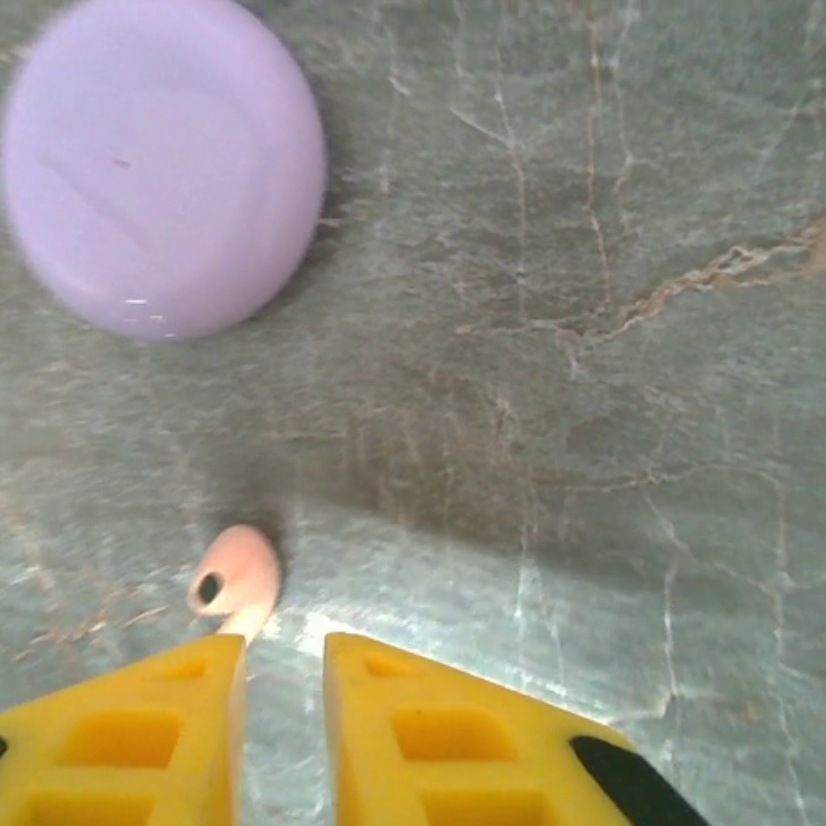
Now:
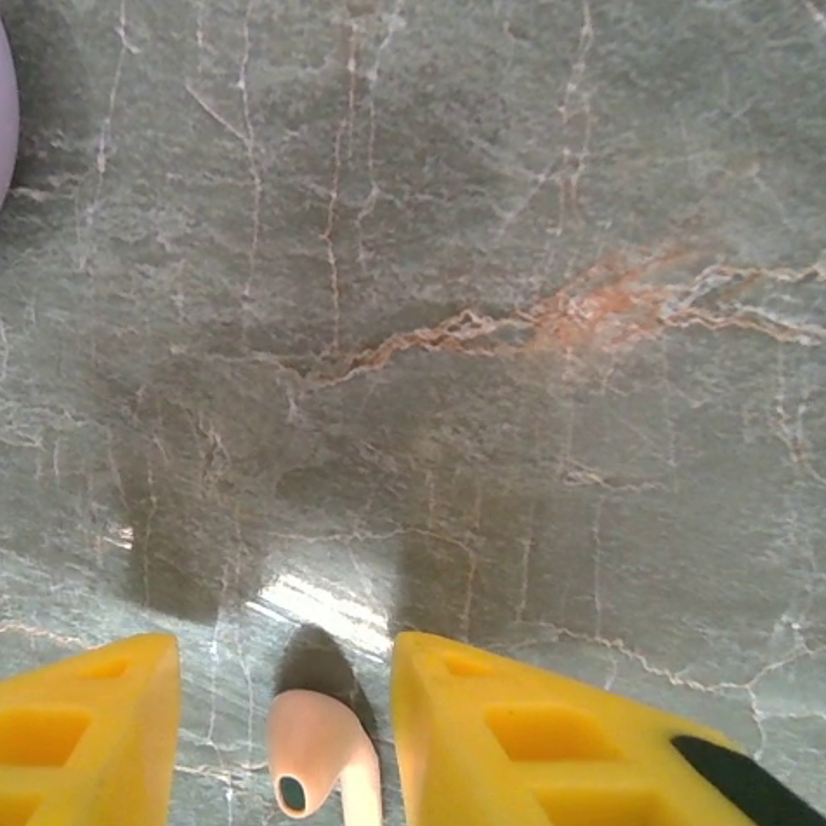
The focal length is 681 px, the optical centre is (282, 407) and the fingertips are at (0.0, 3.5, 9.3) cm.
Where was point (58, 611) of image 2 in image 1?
[367, 590]
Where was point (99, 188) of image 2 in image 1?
[384, 206]
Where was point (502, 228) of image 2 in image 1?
[760, 165]
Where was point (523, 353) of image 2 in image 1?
[801, 275]
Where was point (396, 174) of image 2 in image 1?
[647, 140]
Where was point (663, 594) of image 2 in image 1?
out of view
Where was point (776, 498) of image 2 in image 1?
out of view
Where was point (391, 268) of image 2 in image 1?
[654, 222]
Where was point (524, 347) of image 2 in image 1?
[802, 270]
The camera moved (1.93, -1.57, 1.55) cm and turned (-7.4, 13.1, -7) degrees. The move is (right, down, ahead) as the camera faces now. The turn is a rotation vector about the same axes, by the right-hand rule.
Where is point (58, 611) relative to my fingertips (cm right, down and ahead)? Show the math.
Match in image 1: (367, 590)
Lens distortion: small
With the camera's turn undone = (367, 590) rotated by (7.4, -13.1, 7) degrees = (193, 498)
Parallax in x = 193 - 58 = 135 px
Pixels from centre = 193 - 282 = -89 px
Depth = (focal length * move right - pixels from centre * move ahead) / parallax = (681 * 1.93 - (-89) * 1.55) / 135 = (1314.33 - (-137.95)) / 135 = 1452.28 / 135 = 10.8 cm
Right of the camera = (x - centre x) * depth / focal length = (58 - 282) * 10.8 / 681 = -3.6 cm
Down from the camera = (y - centre y) * depth / focal length = (611 - 407) * 10.8 / 681 = 3.2 cm
From the fingertips = (right, down, depth) - fingertips = (-3.6, 3.2, 10.8) - (0.0, 3.5, 9.3) = (-3.6, -0.3, 1.5) cm
Between the fingers? maybe
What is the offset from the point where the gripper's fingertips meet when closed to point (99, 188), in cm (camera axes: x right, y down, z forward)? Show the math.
Match in image 1: (384, 206)
Lens distortion: small
With the camera's turn undone = (384, 206) rotated by (7.4, -13.1, 7) degrees = (259, 114)
Parallax in x = 259 - 99 = 160 px
Pixels from centre = 259 - 282 = -23 px
Depth = (focal length * move right - pixels from centre * move ahead) / parallax = (681 * 1.93 - (-23) * 1.55) / 160 = (1314.33 - (-35.65)) / 160 = 1349.98 / 160 = 8.4 cm
Right of the camera = (x - centre x) * depth / focal length = (99 - 282) * 8.4 / 681 = -2.3 cm
Down from the camera = (y - centre y) * depth / focal length = (188 - 407) * 8.4 / 681 = -2.7 cm
From the fingertips = (right, down, depth) - fingertips = (-2.3, -2.7, 8.4) - (0.0, 3.5, 9.3) = (-2.3, -6.2, -0.9) cm
Between the fingers? no
